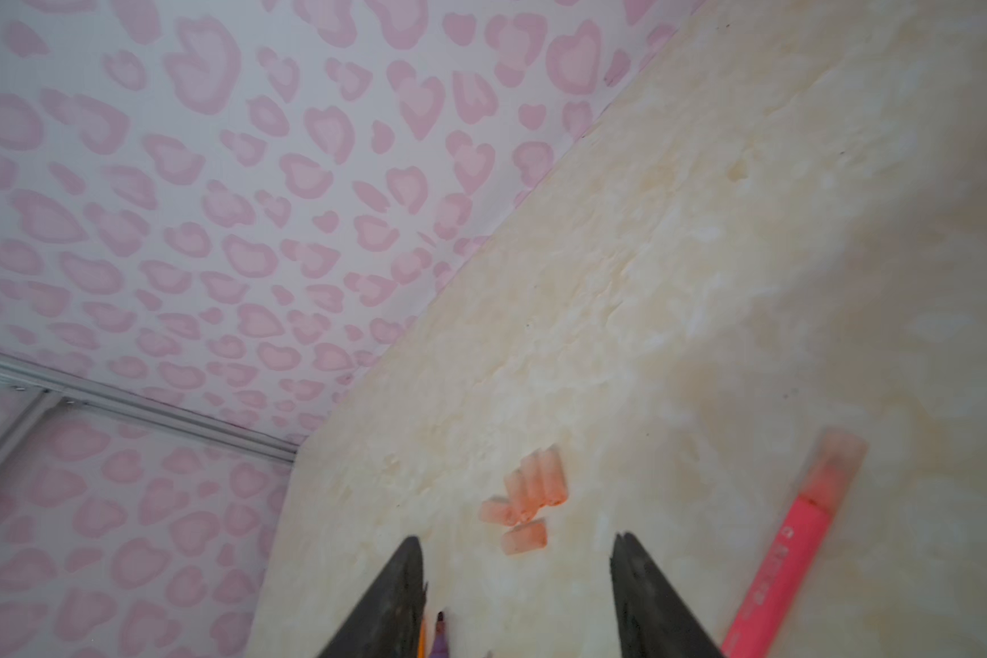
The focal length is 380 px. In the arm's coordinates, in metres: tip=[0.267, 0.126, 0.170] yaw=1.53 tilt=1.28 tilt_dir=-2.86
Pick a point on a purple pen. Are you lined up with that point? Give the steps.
Purple pen: at (440, 651)
Going straight down, the gripper lands at: (748, 607)
Offset right in the picture ≈ -0.236 m
Offset up in the picture ≈ -0.010 m
Picture right, in the arm's axes = (cos(yaw), sin(yaw)) = (cos(1.53), sin(1.53)) = (0.041, 0.999)
Picture up, in the arm's axes = (-sin(yaw), cos(yaw)) = (-0.999, 0.041)
Move = offset right × picture right + offset up × picture up = -0.236 × (0.041, 0.999) + (-0.010) × (-0.999, 0.041) = (0.000, -0.236) m
Target = tip + move = (0.267, 0.126) + (0.000, -0.236) = (0.267, -0.110) m
Distance to move = √(0.000² + (-0.236)²) = 0.236 m
Lined up (within 0.02 m)? 0.236 ≥ 0.02, so no
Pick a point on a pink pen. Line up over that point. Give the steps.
Pink pen: at (841, 450)
Going straight down, the gripper lands at: (748, 607)
Offset right in the picture ≈ 0.061 m
Offset up in the picture ≈ 0.057 m
Picture right, in the arm's axes = (cos(yaw), sin(yaw)) = (cos(1.53), sin(1.53)) = (0.041, 0.999)
Picture up, in the arm's axes = (-sin(yaw), cos(yaw)) = (-0.999, 0.041)
Move = offset right × picture right + offset up × picture up = 0.061 × (0.041, 0.999) + 0.057 × (-0.999, 0.041) = (-0.054, 0.063) m
Target = tip + move = (0.267, 0.126) + (-0.054, 0.063) = (0.213, 0.189) m
Distance to move = √((-0.054)² + 0.063²) = 0.083 m
Lined up before the move (within 0.02 m)? 0.083 ≥ 0.02, so no
